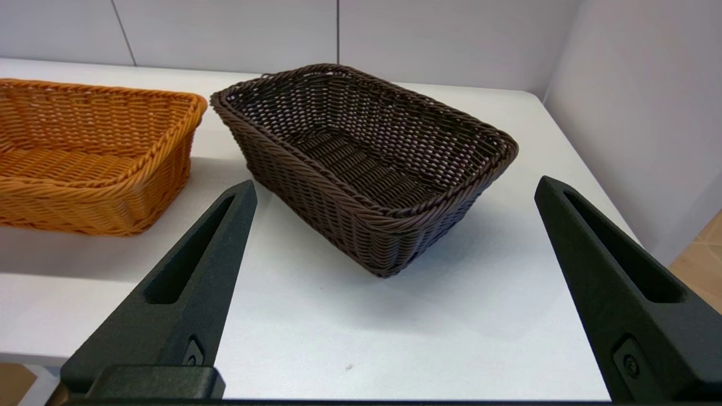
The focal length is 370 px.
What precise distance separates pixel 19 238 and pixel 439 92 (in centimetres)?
70.9

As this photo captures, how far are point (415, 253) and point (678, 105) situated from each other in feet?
1.28

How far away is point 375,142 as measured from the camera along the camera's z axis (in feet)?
1.75

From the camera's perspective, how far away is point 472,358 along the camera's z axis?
0.31 metres

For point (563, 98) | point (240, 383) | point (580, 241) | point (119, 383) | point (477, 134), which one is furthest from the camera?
point (563, 98)

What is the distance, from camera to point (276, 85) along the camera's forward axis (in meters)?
0.51

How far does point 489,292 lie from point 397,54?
53.1cm

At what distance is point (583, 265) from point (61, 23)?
0.96 m

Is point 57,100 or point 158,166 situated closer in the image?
point 158,166

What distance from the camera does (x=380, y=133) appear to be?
0.53m

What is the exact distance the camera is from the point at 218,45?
0.72 m

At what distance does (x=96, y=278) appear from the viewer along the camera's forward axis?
34.5 centimetres

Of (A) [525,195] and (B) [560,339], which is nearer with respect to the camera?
(B) [560,339]

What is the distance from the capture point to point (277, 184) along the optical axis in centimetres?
42.3

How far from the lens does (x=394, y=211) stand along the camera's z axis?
0.976 ft

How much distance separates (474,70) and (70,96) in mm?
705

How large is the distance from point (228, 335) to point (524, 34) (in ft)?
2.42

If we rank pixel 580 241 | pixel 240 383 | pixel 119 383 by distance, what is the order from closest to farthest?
pixel 119 383 < pixel 580 241 < pixel 240 383

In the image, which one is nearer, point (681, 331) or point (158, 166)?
point (681, 331)

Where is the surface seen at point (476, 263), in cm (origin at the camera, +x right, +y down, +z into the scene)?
(16.2, 5.2, 39.1)

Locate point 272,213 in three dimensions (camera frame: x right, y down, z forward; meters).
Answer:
(-0.065, -0.002, 0.428)

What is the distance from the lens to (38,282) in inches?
13.27

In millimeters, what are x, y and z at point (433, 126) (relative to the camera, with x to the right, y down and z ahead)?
(136, -114, 465)
